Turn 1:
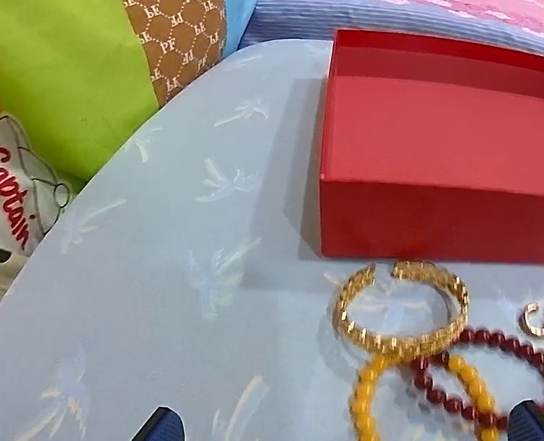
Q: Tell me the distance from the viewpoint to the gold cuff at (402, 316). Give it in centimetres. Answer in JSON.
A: {"value_cm": 17.7}
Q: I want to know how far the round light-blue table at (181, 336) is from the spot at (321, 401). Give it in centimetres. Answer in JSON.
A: {"value_cm": 7.1}
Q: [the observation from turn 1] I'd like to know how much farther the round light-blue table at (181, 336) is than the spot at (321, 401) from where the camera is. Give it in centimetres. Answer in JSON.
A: {"value_cm": 3.0}
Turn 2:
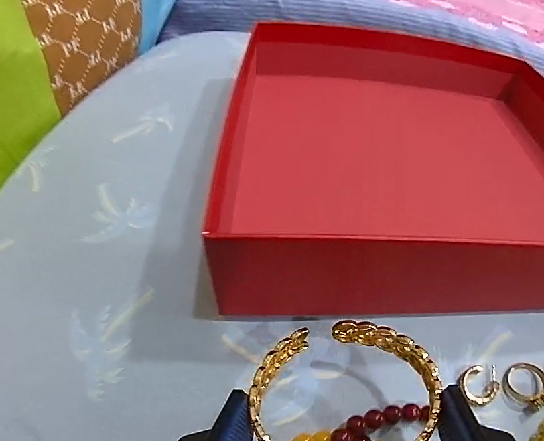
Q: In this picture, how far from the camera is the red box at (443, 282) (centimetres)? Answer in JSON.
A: {"value_cm": 14.9}
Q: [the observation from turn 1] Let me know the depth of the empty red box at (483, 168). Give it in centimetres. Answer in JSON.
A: {"value_cm": 25.4}
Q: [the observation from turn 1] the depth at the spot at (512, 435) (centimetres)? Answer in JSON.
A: {"value_cm": 8.9}
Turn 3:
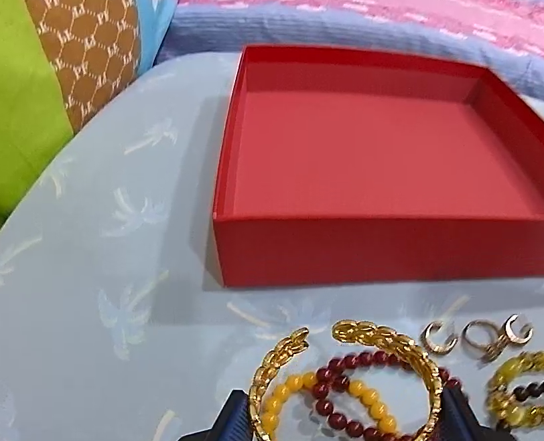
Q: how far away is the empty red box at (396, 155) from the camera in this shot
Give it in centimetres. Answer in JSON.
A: {"value_cm": 30.6}
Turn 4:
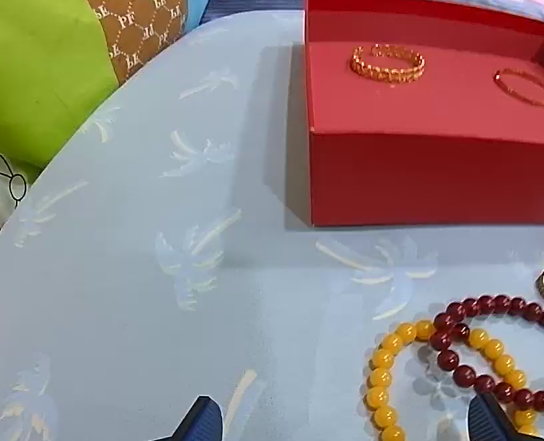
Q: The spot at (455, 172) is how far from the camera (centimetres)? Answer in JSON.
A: {"value_cm": 15.2}
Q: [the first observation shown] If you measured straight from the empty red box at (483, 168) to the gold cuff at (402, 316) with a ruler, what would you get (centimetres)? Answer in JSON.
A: {"value_cm": 13.9}
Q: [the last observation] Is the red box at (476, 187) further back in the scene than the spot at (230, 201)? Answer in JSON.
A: {"value": false}
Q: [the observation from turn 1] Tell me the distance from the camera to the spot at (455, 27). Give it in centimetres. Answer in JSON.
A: {"value_cm": 44.8}
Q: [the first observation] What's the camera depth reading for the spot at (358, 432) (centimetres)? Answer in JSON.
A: {"value_cm": 13.8}
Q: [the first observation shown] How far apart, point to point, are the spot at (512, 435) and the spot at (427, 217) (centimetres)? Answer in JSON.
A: {"value_cm": 10.6}
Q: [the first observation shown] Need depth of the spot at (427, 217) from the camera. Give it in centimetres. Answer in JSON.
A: {"value_cm": 17.6}
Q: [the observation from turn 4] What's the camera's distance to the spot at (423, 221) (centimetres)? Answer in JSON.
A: {"value_cm": 17.4}
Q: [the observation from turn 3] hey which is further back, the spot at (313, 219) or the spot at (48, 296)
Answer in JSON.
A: {"value": "spot at (48, 296)"}
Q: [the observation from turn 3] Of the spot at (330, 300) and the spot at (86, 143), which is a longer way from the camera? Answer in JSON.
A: {"value": "spot at (86, 143)"}
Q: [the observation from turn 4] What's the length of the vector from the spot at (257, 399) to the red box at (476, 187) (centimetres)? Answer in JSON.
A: {"value_cm": 12.1}
